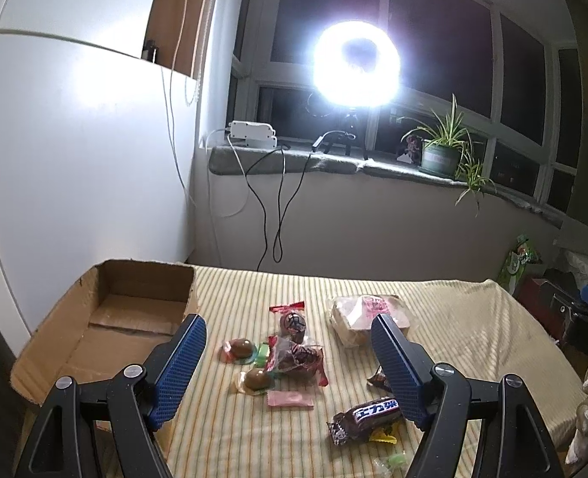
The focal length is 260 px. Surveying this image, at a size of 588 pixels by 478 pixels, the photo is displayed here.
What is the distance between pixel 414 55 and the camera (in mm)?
1168

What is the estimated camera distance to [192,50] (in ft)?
1.786

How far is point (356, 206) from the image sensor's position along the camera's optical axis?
2.410 ft

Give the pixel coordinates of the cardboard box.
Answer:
(131,305)

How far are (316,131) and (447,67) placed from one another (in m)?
0.983

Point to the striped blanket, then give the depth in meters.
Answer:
[466, 314], 0.395 meters

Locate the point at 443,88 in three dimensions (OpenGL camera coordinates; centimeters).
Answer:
(92.5, 93.6, -123.7)

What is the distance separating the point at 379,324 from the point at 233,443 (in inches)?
7.65

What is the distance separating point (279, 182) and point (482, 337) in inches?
24.10

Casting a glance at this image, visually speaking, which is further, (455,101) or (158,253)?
(455,101)

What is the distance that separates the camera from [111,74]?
10.53 inches

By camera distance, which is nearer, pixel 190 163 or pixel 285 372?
pixel 285 372

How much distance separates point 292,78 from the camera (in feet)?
4.066

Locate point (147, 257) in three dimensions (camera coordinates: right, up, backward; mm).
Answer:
(-309, -36, -492)

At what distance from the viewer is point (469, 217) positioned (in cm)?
74.0

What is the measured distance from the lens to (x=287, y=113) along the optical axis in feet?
4.530

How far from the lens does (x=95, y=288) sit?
30.4 centimetres

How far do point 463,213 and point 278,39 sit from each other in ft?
4.148
